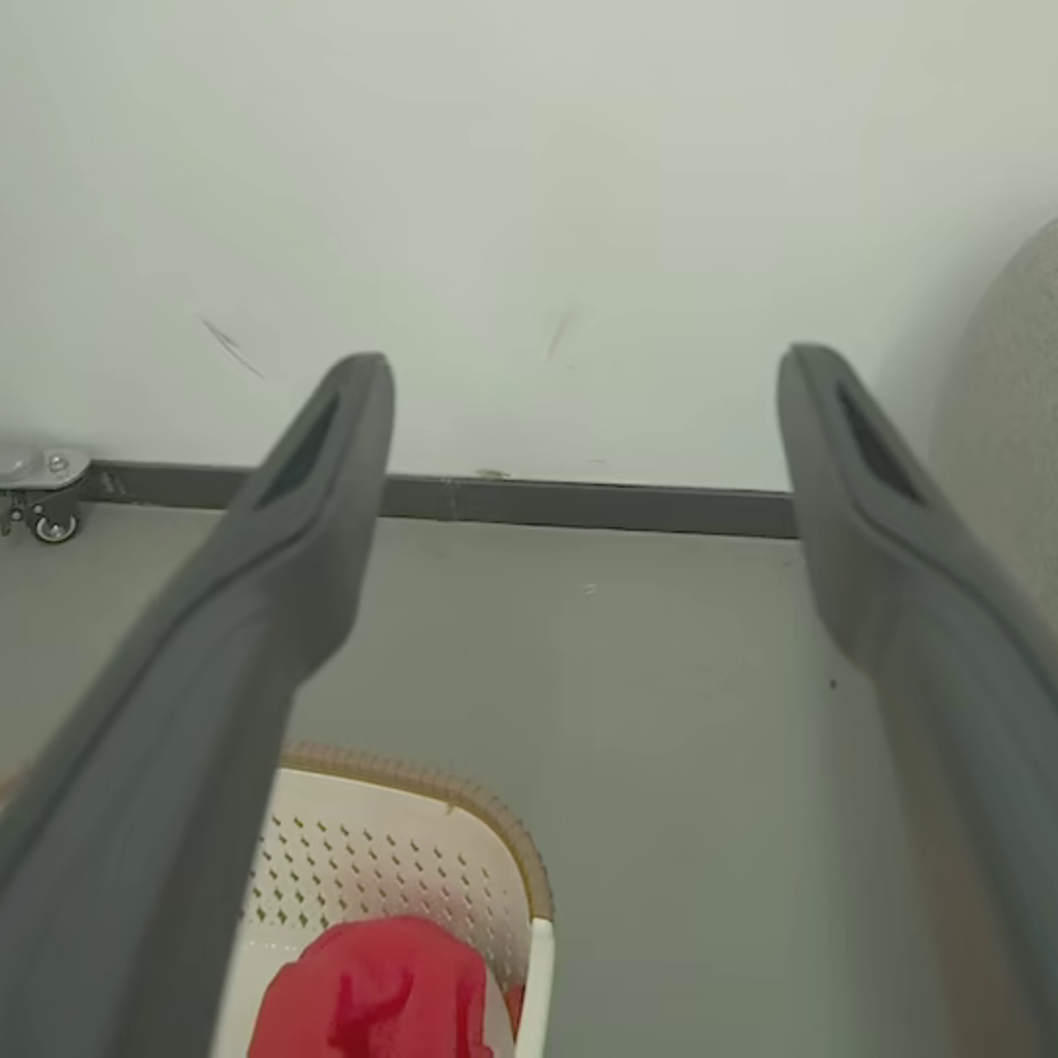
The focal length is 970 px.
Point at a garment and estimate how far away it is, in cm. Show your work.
Location: (380, 996)
Opposite edges: (270, 987), (486, 987)
Apparent size = 486 - 270 = 216 px
True size ~ 10.3 cm
Depth = focal length * true size / apparent size = 970 * 10.3 / 216 = 46.3 cm
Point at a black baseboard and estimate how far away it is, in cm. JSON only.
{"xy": [152, 484], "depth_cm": 84.4}
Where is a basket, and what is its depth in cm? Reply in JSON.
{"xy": [388, 838], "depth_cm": 49.1}
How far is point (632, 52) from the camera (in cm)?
55.6
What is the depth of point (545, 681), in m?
0.703
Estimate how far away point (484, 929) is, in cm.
49.5
